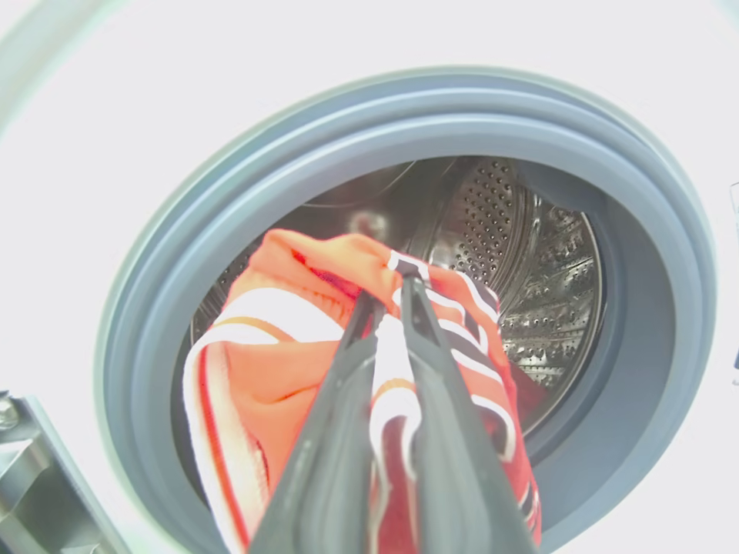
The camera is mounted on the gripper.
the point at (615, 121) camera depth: 0.151 m
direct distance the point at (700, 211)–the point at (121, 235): 0.266 m
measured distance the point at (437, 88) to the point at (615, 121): 0.080 m
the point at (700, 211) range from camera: 0.173 m
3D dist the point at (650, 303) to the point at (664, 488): 0.152 m
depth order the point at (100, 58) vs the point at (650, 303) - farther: the point at (650, 303)
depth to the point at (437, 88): 0.141 m
